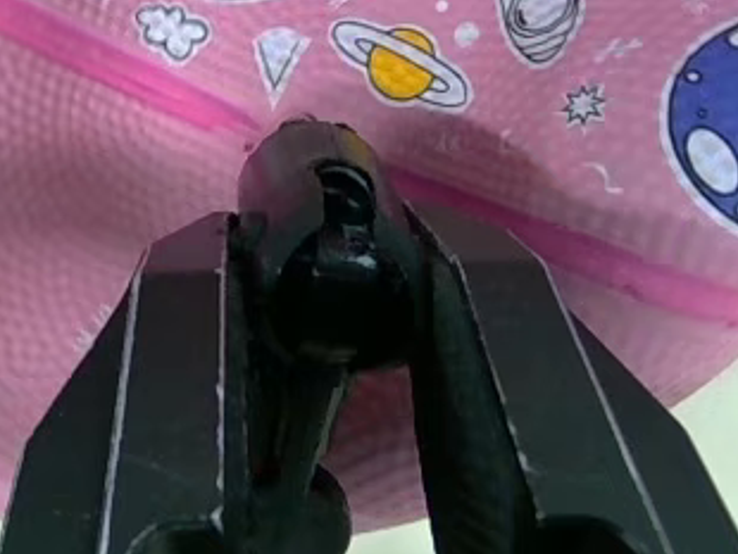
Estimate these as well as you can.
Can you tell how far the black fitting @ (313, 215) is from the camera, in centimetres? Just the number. 8.4
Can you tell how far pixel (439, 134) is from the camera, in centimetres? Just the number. 11.2
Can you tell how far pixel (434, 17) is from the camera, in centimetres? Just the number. 10.9
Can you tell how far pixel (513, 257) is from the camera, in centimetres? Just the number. 8.3
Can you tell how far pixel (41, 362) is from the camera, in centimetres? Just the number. 11.8
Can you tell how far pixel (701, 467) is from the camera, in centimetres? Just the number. 6.8
